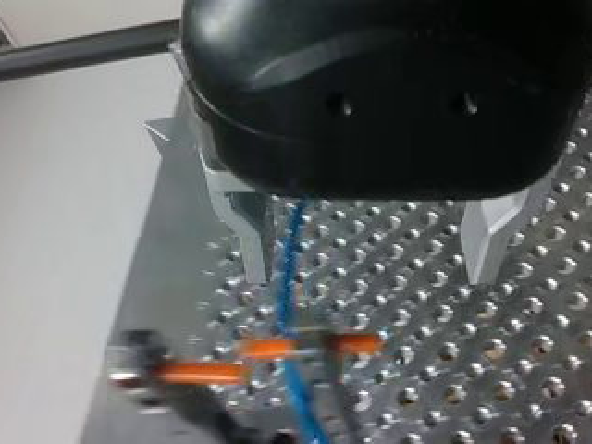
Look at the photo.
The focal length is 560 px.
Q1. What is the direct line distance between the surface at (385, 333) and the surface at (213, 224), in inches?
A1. 4.9 in

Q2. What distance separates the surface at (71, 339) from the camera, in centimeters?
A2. 123.7 cm

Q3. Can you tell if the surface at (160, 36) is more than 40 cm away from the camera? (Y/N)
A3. Y

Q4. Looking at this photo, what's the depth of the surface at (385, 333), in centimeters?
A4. 25.9 cm

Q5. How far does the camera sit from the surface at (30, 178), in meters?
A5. 1.587 m

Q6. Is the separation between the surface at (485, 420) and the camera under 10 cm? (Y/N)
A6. N

